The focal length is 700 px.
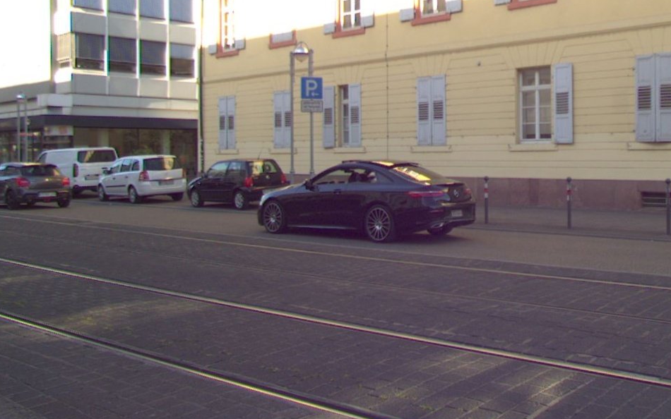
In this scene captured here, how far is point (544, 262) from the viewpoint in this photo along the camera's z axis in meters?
9.53

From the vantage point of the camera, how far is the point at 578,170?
56.3ft

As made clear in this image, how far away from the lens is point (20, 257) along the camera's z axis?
37.3 ft

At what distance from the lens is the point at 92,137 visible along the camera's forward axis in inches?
1855

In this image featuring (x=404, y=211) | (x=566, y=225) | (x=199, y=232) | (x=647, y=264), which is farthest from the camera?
(x=199, y=232)

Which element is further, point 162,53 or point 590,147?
point 162,53

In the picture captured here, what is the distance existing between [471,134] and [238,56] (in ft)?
38.2

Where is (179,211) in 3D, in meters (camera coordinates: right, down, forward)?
(-4.71, 0.01, 22.86)

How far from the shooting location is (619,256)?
9993 mm

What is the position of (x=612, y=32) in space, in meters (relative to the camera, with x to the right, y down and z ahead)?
(6.72, -4.16, 16.14)

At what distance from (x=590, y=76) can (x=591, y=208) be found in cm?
321

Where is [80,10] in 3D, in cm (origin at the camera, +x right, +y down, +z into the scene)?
(-1346, -1043, 3930)

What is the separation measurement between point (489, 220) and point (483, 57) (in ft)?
28.0

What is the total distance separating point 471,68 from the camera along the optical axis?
763 inches

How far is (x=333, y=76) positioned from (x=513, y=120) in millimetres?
7411

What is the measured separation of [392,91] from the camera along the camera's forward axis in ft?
71.3

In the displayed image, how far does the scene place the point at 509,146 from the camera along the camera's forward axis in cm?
1859

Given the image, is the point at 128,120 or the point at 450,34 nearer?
the point at 450,34

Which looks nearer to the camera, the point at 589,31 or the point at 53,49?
the point at 589,31

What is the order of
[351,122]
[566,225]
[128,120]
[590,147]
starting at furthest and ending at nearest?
[128,120], [351,122], [590,147], [566,225]

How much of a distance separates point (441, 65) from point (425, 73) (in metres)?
0.67

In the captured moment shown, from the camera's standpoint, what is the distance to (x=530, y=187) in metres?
18.2

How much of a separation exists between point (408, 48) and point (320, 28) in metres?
4.21
